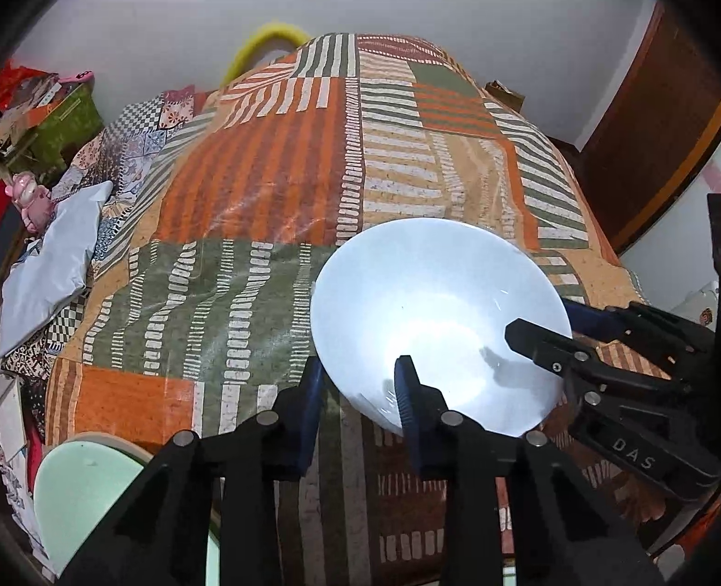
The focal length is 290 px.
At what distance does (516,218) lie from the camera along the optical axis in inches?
10.31

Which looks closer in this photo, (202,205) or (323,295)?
(323,295)

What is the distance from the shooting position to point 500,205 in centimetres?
26.2

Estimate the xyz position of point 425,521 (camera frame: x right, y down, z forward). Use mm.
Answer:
(34, 119, 110)

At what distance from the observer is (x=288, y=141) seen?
0.247 metres

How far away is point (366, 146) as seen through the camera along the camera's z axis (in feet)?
0.864

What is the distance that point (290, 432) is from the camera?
7.4cm

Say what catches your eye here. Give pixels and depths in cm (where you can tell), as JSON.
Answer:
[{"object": "pale green plate", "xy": [83, 494]}, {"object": "patchwork cloth", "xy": [277, 189], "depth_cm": 21.9}, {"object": "white bowl", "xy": [434, 328], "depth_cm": 17.9}]

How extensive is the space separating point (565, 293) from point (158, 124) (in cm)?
91.7

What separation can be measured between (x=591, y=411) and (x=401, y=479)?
0.100 metres

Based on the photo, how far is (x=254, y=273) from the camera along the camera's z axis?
204mm

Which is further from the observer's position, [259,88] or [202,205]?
[259,88]

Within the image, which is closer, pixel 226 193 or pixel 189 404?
pixel 189 404

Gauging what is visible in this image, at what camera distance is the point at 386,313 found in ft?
0.570

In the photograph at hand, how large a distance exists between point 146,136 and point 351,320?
0.809 m

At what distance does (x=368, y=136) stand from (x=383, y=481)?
0.303 meters

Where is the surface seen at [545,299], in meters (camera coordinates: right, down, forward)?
(0.113, 0.004, 0.147)

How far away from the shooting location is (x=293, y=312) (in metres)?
0.176
